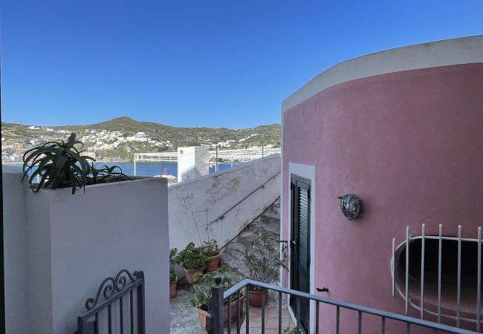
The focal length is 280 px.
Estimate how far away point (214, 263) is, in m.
5.48
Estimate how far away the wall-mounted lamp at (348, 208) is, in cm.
220.7
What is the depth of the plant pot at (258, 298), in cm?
416.8
